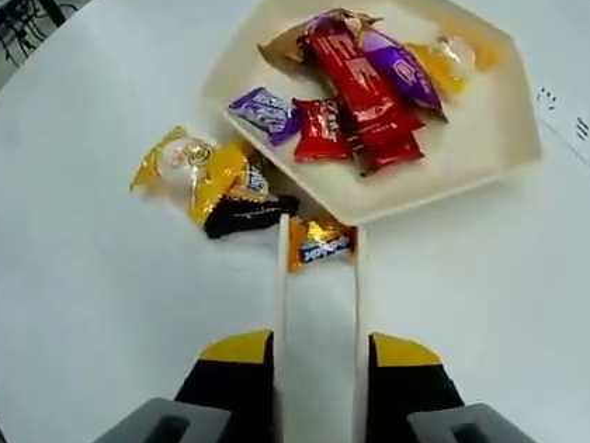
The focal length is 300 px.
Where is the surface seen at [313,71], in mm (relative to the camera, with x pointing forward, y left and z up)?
(180, -12, 100)

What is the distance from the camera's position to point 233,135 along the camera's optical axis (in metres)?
0.178

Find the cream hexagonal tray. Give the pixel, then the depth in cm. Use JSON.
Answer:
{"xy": [507, 131], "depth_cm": 14.0}

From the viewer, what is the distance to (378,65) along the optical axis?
0.147 m

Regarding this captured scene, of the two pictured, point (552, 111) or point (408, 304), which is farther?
point (552, 111)

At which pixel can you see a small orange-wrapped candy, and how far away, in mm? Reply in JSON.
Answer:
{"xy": [320, 242], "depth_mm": 141}

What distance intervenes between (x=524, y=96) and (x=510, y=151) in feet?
0.140

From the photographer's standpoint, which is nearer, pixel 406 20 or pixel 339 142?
pixel 339 142

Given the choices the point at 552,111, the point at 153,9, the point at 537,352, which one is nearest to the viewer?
the point at 537,352

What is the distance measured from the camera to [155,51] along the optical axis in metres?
0.225

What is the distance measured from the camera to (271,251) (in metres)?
0.152

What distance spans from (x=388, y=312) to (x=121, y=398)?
0.536 feet

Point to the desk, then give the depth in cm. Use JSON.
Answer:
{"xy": [100, 314], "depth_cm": 15.1}

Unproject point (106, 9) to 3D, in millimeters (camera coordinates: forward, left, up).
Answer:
(300, 304, 319)

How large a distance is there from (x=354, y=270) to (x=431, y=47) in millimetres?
149

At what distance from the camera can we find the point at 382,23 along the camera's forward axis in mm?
191

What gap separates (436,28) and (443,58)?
0.061 meters

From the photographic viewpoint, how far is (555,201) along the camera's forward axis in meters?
0.138

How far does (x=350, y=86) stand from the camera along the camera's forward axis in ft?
0.458

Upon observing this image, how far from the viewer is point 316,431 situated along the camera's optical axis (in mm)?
120
